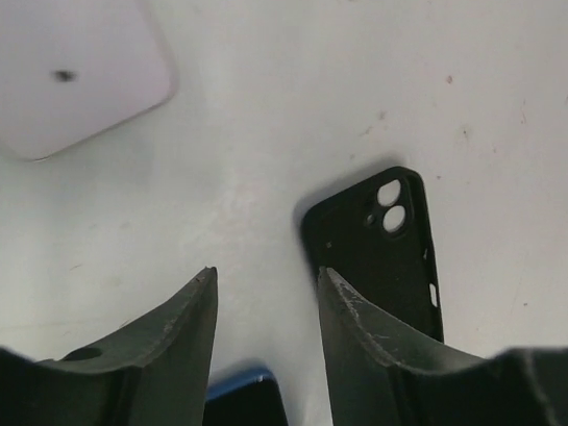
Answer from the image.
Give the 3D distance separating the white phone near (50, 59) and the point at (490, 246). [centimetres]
28.0 centimetres.

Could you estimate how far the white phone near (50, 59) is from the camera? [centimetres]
14.2 centimetres.

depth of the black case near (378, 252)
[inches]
9.3 inches.

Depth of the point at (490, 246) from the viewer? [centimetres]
28.5 centimetres.

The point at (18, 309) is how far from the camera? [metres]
0.168 metres.

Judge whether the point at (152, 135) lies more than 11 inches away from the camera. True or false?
False.

